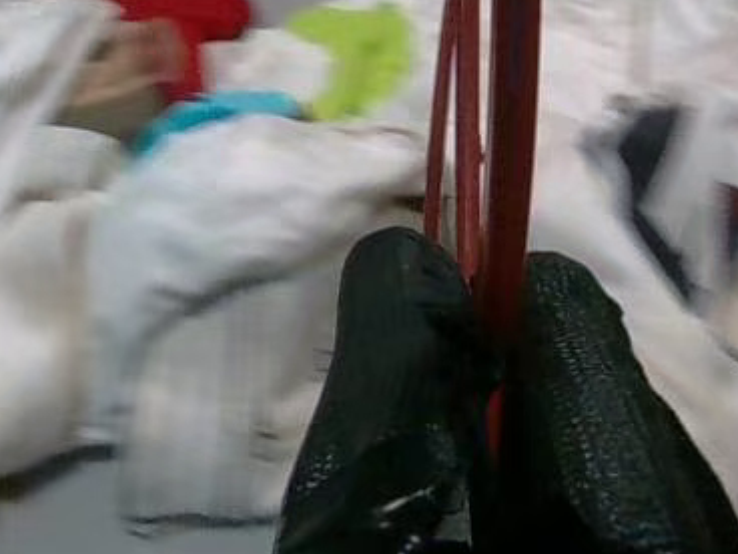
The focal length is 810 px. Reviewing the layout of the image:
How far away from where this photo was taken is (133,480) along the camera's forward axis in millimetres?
243

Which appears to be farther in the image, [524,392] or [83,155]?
[83,155]

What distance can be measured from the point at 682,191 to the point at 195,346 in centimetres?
17.0

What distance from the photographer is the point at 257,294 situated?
10.01 inches

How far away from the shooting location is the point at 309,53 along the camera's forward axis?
0.46 meters

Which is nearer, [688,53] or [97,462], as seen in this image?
[97,462]

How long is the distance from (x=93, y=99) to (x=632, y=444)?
31.3cm

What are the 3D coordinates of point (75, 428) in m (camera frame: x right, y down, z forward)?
(-0.092, 0.047, 0.265)

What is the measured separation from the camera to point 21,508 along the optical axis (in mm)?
273

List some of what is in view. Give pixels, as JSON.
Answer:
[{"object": "red wires", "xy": [502, 35]}]

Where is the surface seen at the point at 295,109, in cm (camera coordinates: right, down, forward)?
(-2.8, -6.4, 30.8)

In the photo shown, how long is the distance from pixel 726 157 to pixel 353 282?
25.5 cm

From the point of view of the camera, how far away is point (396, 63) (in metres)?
0.44

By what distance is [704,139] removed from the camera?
0.28m

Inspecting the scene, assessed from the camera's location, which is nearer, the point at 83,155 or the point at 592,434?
the point at 592,434

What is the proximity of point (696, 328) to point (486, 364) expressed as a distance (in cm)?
19.1

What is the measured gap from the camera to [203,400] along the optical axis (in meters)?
0.24

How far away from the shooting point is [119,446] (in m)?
0.28
